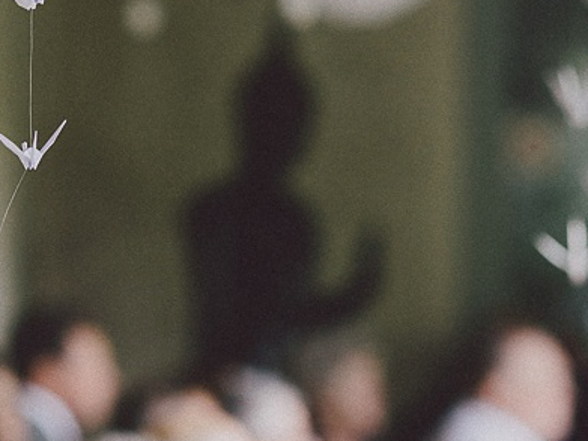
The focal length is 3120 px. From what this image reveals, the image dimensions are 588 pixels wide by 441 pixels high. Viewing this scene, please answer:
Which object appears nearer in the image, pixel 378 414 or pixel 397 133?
pixel 378 414

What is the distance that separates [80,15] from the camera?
13.2 meters

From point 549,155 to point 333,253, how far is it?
3.43ft

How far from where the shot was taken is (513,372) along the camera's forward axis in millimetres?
7267

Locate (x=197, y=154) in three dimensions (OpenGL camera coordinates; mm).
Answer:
(-409, 281, -13230)

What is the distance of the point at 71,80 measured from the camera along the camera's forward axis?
1320 centimetres

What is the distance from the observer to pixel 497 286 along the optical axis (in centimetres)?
1334

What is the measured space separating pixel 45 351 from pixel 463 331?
19.1 feet

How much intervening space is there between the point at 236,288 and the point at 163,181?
2.94ft

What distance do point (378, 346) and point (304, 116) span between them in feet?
3.45

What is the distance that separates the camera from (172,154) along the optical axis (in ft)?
43.5

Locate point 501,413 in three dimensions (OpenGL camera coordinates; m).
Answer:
(0.49, -0.45, -7.32)

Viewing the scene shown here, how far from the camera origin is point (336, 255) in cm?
1319

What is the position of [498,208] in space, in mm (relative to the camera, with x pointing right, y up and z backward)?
(878, 52, -13374)

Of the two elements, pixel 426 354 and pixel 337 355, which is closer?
pixel 337 355

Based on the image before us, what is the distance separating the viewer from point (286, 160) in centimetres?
1334

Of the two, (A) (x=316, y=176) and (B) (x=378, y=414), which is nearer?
(B) (x=378, y=414)

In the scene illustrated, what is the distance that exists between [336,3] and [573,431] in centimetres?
217

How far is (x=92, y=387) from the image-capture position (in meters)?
7.64

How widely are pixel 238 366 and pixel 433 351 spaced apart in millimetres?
1690

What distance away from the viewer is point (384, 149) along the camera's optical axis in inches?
521
